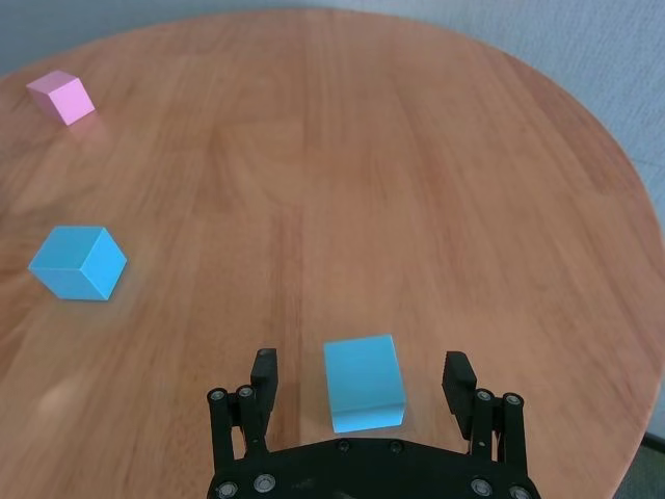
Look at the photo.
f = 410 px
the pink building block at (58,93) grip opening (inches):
1.6
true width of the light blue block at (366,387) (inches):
1.2
